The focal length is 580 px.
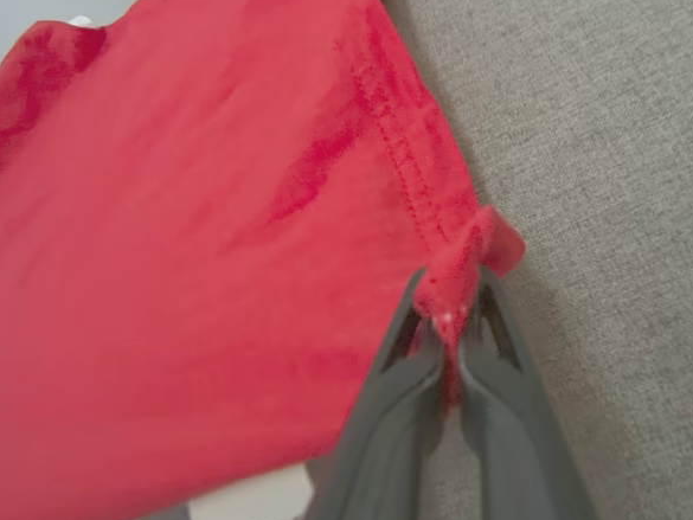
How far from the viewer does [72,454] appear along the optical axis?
0.193 metres

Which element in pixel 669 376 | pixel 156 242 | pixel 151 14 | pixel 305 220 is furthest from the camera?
pixel 151 14

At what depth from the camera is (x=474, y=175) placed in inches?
6.38

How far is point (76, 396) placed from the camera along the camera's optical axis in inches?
8.15

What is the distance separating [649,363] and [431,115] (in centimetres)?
10.0

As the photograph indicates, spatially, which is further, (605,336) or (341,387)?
(341,387)

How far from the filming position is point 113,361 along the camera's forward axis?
20.5cm

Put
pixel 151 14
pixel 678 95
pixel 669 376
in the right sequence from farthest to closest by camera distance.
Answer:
pixel 151 14 > pixel 678 95 > pixel 669 376

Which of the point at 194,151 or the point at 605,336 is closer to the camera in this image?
the point at 605,336

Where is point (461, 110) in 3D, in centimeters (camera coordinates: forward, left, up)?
(17.6, -3.5, 4.6)

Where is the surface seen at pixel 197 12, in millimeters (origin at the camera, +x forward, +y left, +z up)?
(307, 72, 123)

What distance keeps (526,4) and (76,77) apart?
0.909 ft

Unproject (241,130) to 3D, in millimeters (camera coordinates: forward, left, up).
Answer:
(229, 38, 48)

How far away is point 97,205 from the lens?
0.859ft

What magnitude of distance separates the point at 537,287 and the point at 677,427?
4.5 centimetres

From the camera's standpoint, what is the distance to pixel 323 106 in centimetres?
20.5

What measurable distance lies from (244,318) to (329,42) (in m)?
0.112

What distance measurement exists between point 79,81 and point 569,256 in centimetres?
31.7

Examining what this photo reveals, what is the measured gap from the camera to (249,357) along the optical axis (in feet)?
0.566

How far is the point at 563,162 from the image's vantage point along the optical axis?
0.147 metres

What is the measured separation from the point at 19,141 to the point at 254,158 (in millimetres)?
198

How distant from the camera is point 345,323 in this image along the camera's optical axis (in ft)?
0.524
